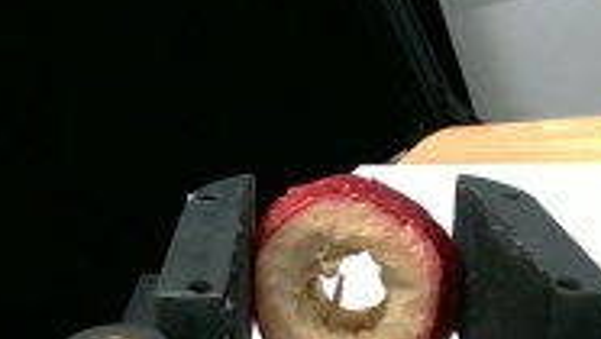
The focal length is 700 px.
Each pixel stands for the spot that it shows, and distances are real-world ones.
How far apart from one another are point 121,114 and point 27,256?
299 mm

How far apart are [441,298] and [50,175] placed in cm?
120.6

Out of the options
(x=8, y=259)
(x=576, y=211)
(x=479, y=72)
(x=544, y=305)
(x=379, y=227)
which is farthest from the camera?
(x=479, y=72)

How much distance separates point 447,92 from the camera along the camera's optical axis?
154.2 cm

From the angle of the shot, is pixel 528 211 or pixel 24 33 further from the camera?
pixel 24 33

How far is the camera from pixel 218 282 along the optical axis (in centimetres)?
7.5

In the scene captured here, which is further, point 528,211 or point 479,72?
point 479,72

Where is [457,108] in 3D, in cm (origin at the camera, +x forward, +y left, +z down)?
(155.0, -34.4, -13.4)

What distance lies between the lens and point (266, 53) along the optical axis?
1.456 meters

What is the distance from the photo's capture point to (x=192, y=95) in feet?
4.469

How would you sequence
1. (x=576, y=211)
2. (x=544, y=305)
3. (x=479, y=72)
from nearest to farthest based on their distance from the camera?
1. (x=544, y=305)
2. (x=576, y=211)
3. (x=479, y=72)

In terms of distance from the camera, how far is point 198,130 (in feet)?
4.504

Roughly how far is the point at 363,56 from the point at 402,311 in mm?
1529

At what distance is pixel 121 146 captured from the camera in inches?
50.61

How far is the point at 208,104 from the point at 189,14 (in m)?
0.176

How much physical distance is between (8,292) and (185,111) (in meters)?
0.458

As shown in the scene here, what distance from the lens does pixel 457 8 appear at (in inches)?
69.66

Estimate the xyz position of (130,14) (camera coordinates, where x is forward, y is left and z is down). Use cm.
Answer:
(128.8, 30.9, -28.3)

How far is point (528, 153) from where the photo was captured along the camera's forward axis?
1.746 feet

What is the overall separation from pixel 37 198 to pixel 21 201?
2.7cm

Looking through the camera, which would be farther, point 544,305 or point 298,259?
point 298,259

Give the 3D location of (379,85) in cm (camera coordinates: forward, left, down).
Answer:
(162.2, -18.2, -19.2)

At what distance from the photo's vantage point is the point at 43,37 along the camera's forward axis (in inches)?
47.25
